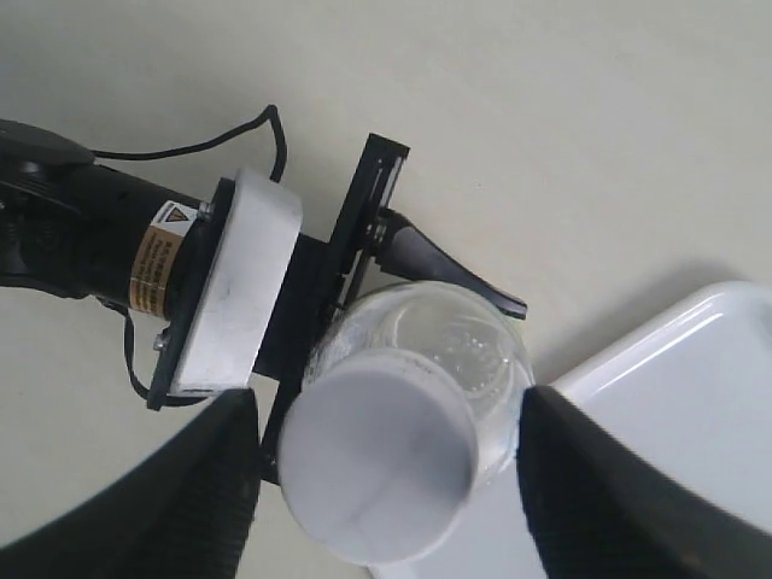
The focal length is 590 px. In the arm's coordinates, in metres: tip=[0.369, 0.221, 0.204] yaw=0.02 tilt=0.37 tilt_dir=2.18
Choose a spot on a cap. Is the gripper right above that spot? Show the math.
Cap: at (376, 456)
Where the gripper would land: (391, 433)
Error right in the picture ≈ -0.001 m
Error up in the picture ≈ -0.002 m
Picture right, in the arm's axes = (cos(yaw), sin(yaw)) = (cos(0.02), sin(0.02)) = (1.000, 0.020)
Picture up, in the arm's axes = (-sin(yaw), cos(yaw)) = (-0.020, 1.000)
Move = error right × picture right + error up × picture up = -0.001 × (1.000, 0.020) + (-0.002) × (-0.020, 1.000) = (-0.001, -0.002) m
Target = tip + move = (0.369, 0.221) + (-0.001, -0.002) = (0.368, 0.219) m
Length of the move = √((-0.001)² + (-0.002)²) = 0.002 m
Lined up (within 0.02 m)? 0.002 < 0.02, so yes
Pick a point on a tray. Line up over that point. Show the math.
Tray: at (688, 363)
Where the gripper would land: (391, 433)
Error right in the picture ≈ 0.120 m
Error up in the picture ≈ -0.024 m (measured parallel to the ground, though from here the point appears above the landing spot)
Picture right, in the arm's axes = (cos(yaw), sin(yaw)) = (cos(0.02), sin(0.02)) = (1.000, 0.020)
Picture up, in the arm's axes = (-sin(yaw), cos(yaw)) = (-0.020, 1.000)
Move = error right × picture right + error up × picture up = 0.120 × (1.000, 0.020) + (-0.024) × (-0.020, 1.000) = (0.120, -0.022) m
Target = tip + move = (0.369, 0.221) + (0.120, -0.022) = (0.489, 0.199) m
Length of the move = √(0.120² + (-0.022)²) = 0.122 m
Lined up already (within 0.02 m)? 0.122 ≥ 0.02, so no
